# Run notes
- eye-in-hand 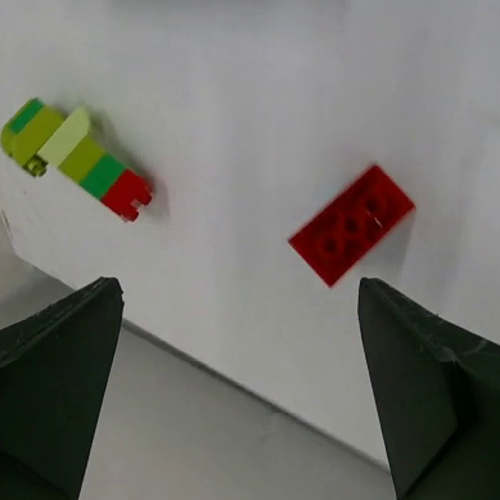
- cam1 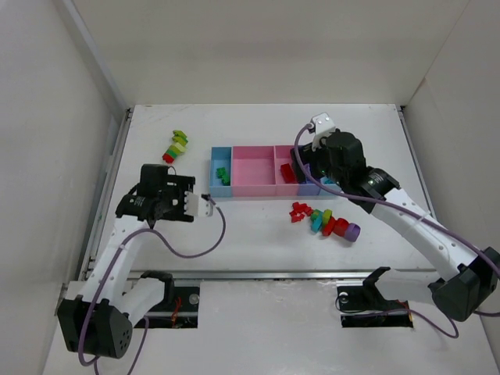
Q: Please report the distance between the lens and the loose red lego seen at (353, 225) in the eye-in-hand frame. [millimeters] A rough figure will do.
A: 252 millimeters
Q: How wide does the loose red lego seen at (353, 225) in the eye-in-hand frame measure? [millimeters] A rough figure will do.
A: 31 millimeters
